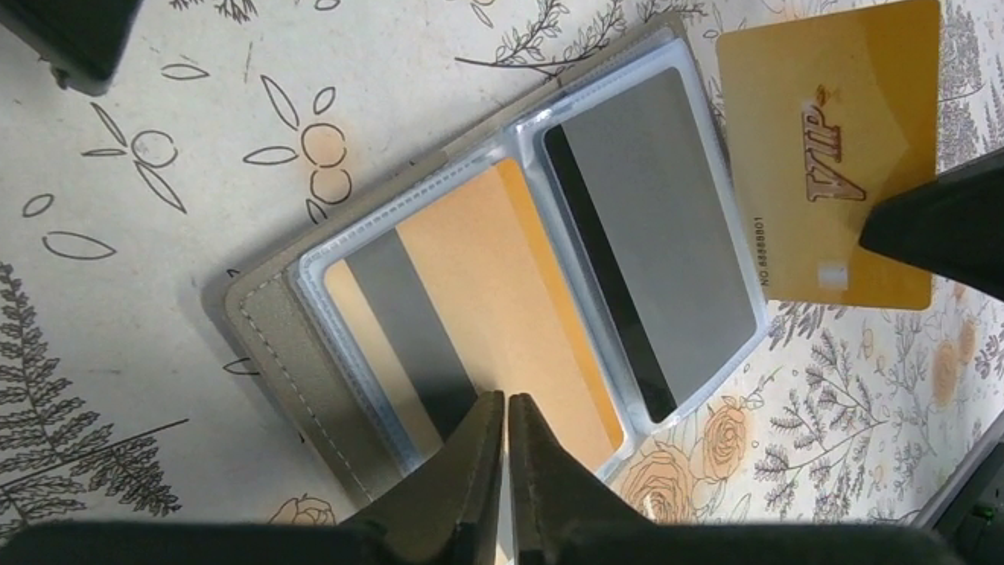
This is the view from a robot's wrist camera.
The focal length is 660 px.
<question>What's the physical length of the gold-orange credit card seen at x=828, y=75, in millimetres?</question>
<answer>I make the gold-orange credit card seen at x=828, y=75 about 82 mm.</answer>
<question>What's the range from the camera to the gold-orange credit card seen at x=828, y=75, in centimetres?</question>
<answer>Close to 17.1 cm.</answer>
